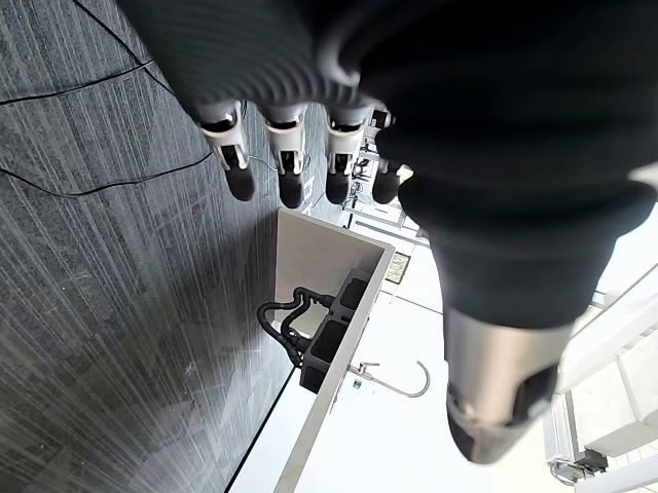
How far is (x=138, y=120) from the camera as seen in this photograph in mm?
843

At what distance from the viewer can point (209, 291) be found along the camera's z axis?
4.831ft

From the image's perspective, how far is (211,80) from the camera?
111 mm

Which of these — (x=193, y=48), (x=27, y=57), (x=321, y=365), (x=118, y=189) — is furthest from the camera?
(x=321, y=365)

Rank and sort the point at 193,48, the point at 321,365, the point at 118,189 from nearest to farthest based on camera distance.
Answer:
the point at 193,48 → the point at 118,189 → the point at 321,365

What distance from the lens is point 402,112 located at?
66 mm

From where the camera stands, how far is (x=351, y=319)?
1522mm

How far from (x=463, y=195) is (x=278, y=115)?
92mm

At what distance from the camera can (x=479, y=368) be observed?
93 mm

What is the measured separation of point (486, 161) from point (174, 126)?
3.632 ft

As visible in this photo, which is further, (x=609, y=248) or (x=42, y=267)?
(x=42, y=267)

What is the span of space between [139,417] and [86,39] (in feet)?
4.314

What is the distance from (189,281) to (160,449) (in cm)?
93.2

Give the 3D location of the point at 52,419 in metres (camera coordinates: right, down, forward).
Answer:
(-0.813, 0.445, 0.920)

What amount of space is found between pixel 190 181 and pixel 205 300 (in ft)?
1.936

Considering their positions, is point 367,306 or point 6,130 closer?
point 6,130

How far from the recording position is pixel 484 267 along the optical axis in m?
0.069

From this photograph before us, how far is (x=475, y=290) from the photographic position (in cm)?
7.5

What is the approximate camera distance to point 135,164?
883 millimetres

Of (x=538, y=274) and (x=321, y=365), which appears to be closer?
(x=538, y=274)

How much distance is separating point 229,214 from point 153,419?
0.974 metres

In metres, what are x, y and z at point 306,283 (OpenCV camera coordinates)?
(-0.199, 0.129, 2.177)

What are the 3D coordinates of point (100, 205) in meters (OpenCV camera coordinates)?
(-0.606, -0.152, 0.830)
